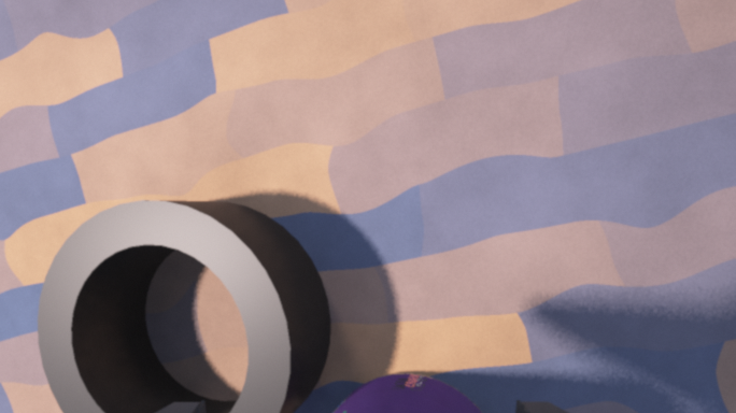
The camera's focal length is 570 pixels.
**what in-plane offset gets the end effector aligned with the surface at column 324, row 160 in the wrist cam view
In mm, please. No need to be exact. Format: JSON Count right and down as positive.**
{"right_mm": -15, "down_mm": -35}

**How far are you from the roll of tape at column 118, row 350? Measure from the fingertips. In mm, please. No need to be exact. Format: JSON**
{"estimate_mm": 159}

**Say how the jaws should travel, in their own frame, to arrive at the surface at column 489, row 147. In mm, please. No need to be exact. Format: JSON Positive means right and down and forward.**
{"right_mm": 50, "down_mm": -43, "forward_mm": 113}

